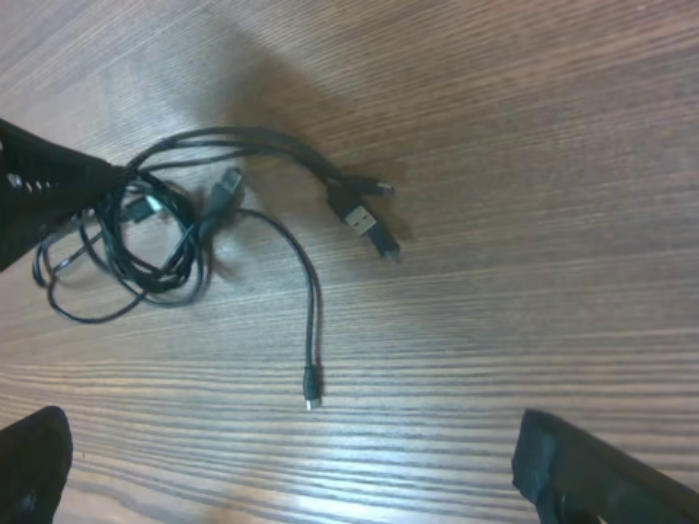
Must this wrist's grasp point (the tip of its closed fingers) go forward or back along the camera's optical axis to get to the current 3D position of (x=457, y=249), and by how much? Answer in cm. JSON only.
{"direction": "forward", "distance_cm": 15.9}

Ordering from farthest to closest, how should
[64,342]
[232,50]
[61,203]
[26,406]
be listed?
[26,406] → [64,342] → [232,50] → [61,203]

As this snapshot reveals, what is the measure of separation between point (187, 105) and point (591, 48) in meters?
0.230

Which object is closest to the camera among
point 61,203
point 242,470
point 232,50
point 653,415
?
point 61,203

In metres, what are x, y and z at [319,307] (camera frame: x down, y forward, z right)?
(0.028, 0.289, -0.019)

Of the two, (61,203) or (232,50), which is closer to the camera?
(61,203)

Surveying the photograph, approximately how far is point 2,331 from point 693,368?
530mm

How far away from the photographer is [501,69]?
0.232 m

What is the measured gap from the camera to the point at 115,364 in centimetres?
36.8

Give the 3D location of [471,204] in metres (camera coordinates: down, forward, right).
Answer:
(-0.029, 0.247, 0.061)

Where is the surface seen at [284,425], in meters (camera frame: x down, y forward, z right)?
(0.109, 0.312, -0.044)

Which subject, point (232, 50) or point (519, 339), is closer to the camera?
point (519, 339)

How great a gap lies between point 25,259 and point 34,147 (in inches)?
9.43

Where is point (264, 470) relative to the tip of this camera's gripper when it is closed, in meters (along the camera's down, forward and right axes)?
(0.111, 0.230, -0.049)

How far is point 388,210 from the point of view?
10.38 inches

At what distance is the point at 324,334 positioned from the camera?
0.291m

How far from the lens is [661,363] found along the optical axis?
227mm

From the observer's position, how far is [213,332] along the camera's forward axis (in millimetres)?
323

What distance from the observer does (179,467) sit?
35.7cm

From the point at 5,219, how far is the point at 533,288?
241 mm

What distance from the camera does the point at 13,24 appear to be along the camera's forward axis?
355 millimetres

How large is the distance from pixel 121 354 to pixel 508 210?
306mm

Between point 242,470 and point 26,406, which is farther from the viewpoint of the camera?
point 26,406

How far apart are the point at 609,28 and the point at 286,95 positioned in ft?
0.529

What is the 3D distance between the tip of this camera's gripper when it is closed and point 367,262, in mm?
183

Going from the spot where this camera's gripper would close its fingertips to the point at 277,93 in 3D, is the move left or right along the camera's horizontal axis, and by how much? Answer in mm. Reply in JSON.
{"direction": "left", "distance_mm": 33}

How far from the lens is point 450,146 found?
0.809ft
